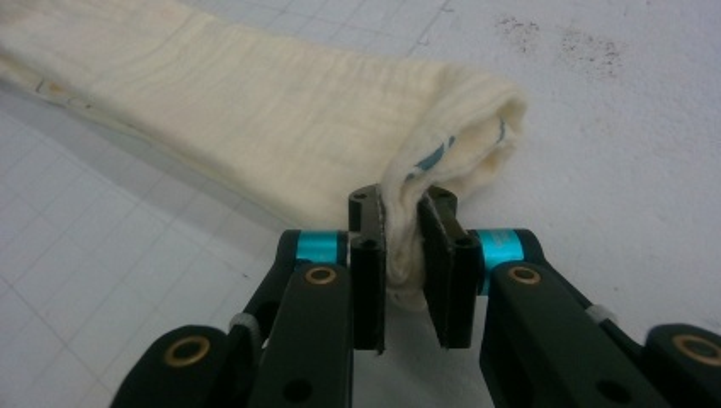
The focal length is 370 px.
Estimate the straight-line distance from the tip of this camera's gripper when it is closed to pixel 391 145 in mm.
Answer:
24

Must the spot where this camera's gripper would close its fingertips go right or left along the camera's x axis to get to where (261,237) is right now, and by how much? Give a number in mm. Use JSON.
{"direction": "left", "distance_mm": 42}

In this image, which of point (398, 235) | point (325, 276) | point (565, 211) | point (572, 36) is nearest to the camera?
point (325, 276)

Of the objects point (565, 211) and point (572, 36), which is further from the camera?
point (572, 36)

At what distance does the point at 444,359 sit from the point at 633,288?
53mm

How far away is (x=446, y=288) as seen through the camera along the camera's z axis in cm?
7.3

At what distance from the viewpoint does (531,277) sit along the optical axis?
62 mm

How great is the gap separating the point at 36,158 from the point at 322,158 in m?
0.146

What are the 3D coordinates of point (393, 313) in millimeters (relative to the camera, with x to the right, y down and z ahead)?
(9, 28, 95)

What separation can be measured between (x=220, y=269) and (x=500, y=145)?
0.317 feet

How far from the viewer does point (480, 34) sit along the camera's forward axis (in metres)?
0.154

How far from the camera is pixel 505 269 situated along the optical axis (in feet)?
0.210

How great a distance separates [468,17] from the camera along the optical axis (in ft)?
0.527

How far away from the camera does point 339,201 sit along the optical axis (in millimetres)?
107

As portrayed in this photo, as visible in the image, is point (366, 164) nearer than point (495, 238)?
No

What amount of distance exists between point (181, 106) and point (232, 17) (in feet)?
0.267

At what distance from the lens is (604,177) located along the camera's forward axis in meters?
0.113

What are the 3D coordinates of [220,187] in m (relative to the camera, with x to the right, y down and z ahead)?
(-0.053, -0.006, 0.139)

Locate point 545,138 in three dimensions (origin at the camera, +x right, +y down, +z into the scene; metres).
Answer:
(0.062, -0.022, 0.124)

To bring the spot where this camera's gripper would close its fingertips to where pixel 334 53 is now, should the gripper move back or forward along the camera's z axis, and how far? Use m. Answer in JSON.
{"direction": "forward", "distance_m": 0.028}

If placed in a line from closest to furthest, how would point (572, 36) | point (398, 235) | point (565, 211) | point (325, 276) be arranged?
point (325, 276)
point (398, 235)
point (565, 211)
point (572, 36)

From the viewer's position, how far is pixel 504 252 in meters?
0.072

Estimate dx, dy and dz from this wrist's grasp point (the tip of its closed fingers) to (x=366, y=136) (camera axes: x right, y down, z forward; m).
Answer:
(-0.007, -0.027, 0.004)

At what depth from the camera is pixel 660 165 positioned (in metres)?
0.111

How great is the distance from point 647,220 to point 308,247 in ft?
0.316

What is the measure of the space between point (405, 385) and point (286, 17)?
17.5cm

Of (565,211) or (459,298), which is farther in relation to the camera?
(565,211)
